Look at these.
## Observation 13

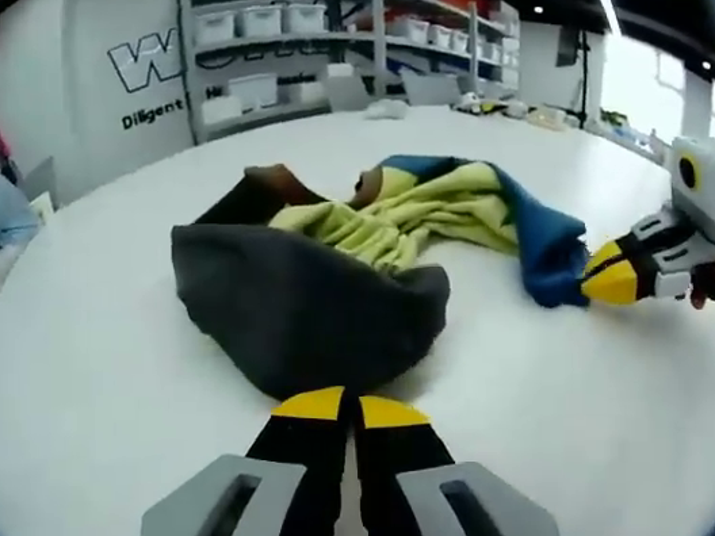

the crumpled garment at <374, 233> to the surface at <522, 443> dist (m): 0.15
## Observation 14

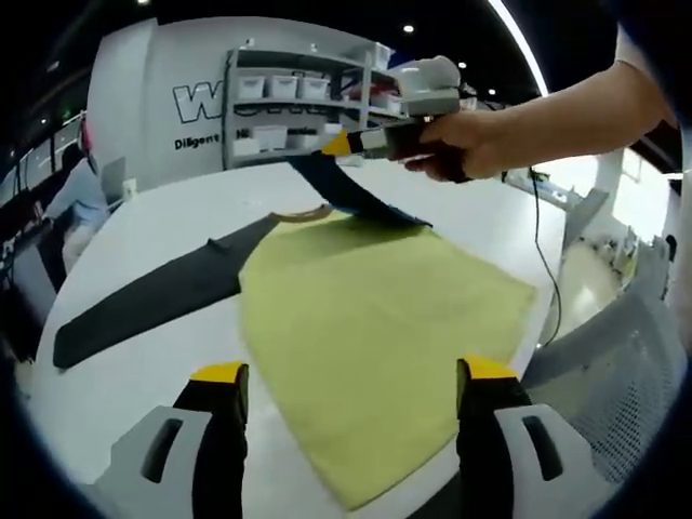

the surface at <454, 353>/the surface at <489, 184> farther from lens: surface at <489, 184>
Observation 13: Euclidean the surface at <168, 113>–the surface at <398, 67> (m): 2.52
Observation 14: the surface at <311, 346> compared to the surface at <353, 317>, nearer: surface at <311, 346>
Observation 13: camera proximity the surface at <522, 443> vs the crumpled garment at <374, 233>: surface at <522, 443>
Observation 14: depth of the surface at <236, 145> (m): 1.73
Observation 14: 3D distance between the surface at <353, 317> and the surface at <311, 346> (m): 0.05
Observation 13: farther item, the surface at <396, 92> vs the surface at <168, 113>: surface at <396, 92>
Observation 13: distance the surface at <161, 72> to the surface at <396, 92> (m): 2.11
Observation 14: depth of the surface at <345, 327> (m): 0.21
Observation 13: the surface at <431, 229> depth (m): 0.23
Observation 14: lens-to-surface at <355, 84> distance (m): 2.58
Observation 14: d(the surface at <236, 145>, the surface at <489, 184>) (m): 2.07
